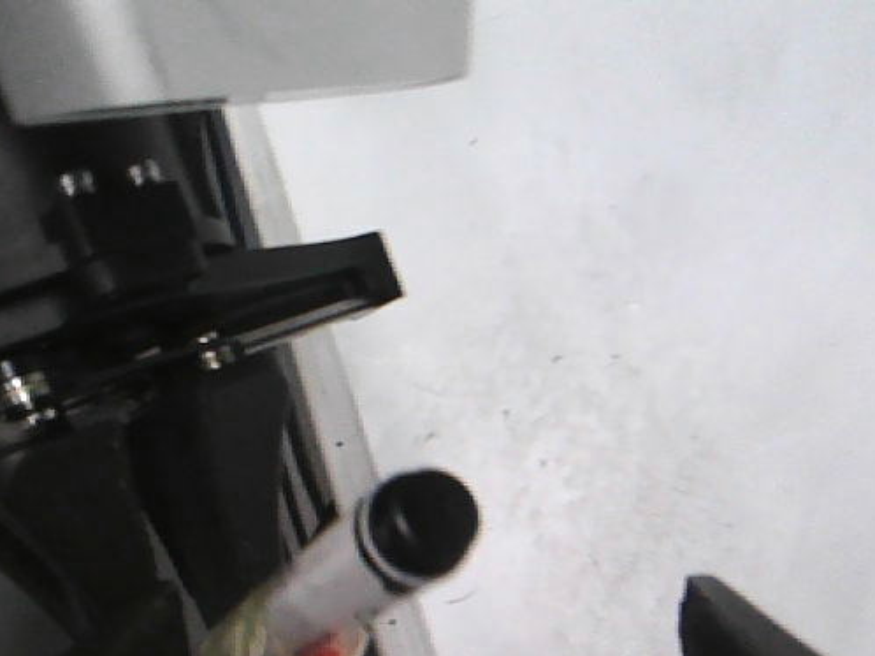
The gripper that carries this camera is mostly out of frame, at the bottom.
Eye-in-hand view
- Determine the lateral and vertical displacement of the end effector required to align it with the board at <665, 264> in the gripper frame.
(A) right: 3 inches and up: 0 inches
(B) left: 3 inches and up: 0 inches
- (A) right: 3 inches and up: 0 inches
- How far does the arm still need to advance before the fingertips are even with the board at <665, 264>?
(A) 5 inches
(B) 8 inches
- (B) 8 inches
